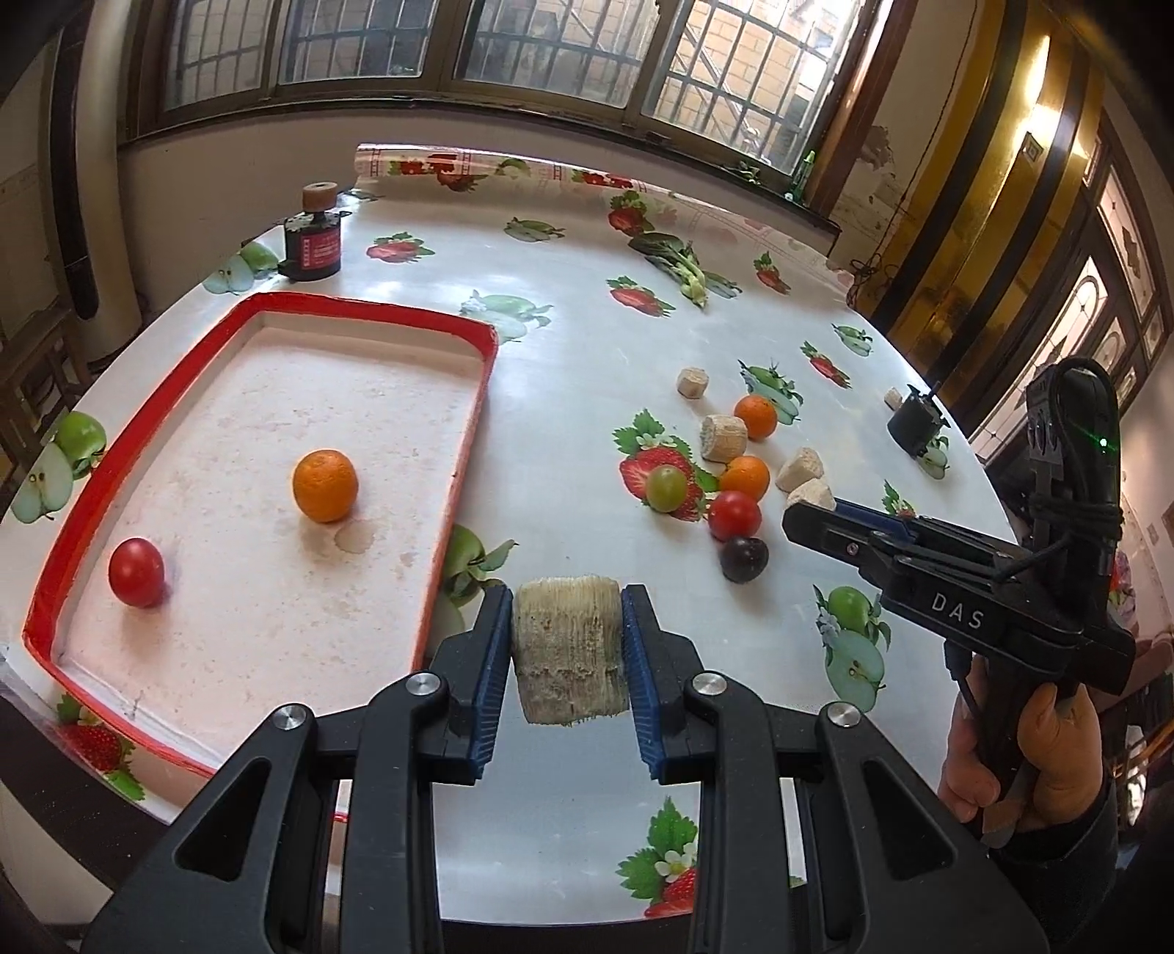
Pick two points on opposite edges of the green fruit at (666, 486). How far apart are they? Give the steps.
Actual span ≈ 2.8 cm
Opposite edges: (666, 464), (666, 512)
Span in pixels = 512 - 464 = 48 px
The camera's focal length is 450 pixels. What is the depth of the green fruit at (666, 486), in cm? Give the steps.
Depth = focal length * actual span / span in pixels = 450 * 2.8 / 48 = 26.2 cm
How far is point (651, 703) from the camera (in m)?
0.074
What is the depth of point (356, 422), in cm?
25.0
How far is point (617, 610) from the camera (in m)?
0.111
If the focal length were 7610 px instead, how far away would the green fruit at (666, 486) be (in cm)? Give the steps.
Depth = focal length * actual span / span in pixels = 7610 * 2.8 / 48 = 443.9 cm
